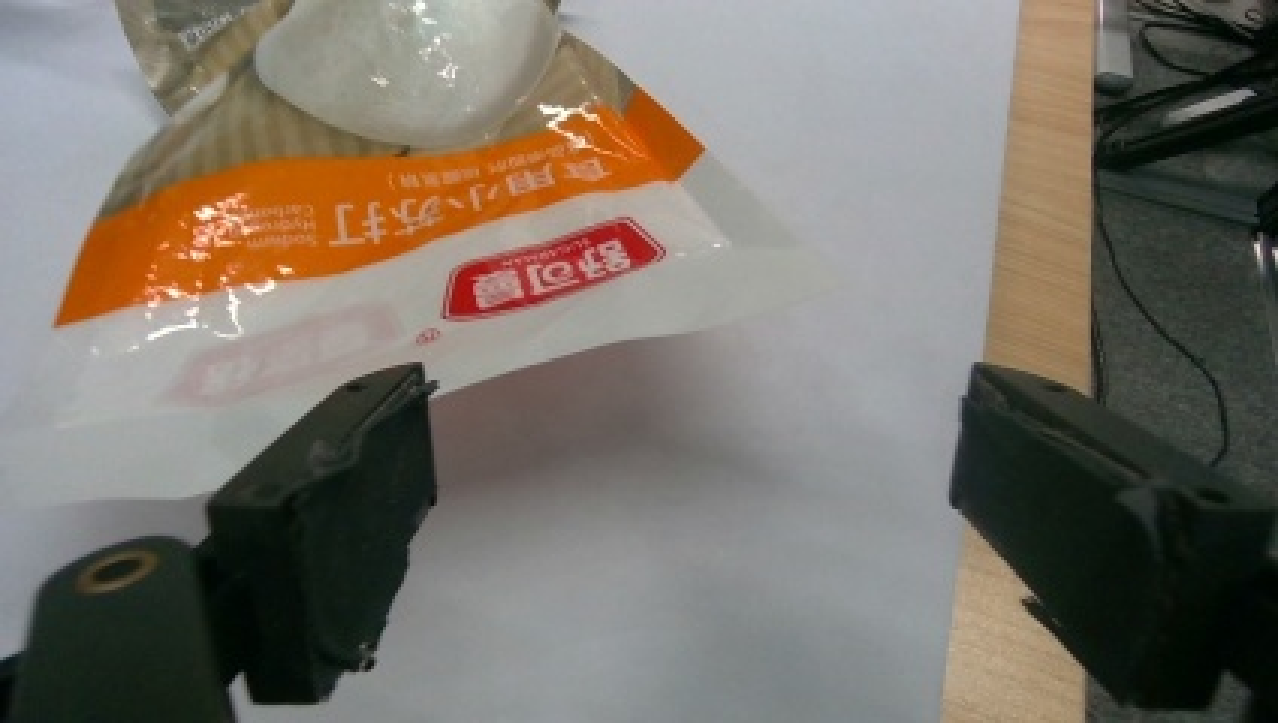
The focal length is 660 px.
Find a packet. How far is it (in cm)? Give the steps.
Pixel: (308, 254)
Edge pixels: (82, 251), (809, 251)
Size in the image = 809 - 82 = 727 px
Real size ~ 17.0 cm
Depth = focal length * real size / size in the image = 660 * 17.0 / 727 = 15.4 cm
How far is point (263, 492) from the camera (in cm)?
6.6
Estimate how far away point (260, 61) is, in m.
0.186
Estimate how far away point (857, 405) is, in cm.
17.5
